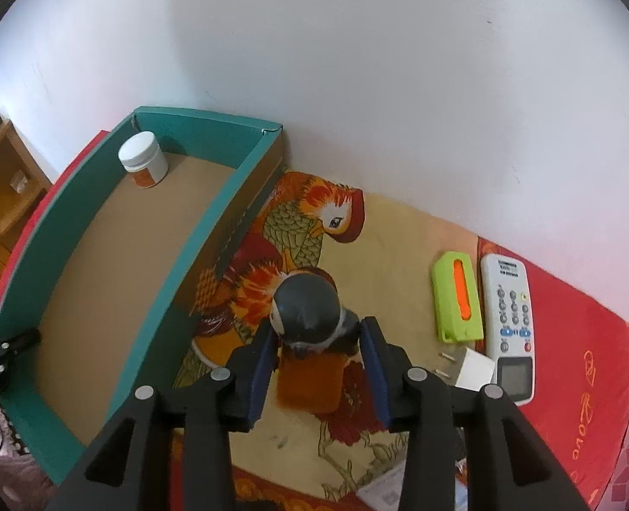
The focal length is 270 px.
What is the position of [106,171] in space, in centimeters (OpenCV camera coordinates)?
(-19.8, -8.0, 18.4)

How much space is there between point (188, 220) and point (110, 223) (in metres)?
0.085

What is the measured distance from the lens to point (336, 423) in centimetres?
13.3

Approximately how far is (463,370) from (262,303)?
13.6cm

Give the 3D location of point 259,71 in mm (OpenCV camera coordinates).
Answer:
(-38, -127, 149)

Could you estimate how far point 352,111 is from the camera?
0.519 ft

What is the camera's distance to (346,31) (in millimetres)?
109

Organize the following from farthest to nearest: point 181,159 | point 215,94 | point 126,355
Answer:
point 181,159 → point 215,94 → point 126,355

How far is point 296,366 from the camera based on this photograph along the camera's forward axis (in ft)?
0.341

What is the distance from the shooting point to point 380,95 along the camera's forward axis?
0.140 m

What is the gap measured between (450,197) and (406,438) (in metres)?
0.177

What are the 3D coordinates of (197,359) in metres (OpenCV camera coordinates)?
(-0.073, 0.064, 0.145)

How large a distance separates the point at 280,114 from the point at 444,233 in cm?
16.0

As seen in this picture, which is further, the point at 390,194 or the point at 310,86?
the point at 390,194

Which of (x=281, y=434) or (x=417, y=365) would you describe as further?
(x=417, y=365)

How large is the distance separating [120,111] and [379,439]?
40.1 cm

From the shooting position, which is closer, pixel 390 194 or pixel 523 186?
pixel 523 186

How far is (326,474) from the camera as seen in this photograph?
0.382 feet

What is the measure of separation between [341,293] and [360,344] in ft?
0.219

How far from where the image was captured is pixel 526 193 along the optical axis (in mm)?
147

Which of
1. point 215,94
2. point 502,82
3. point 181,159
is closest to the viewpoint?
point 502,82

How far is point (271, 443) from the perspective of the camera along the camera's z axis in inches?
4.92

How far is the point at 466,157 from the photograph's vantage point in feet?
0.496
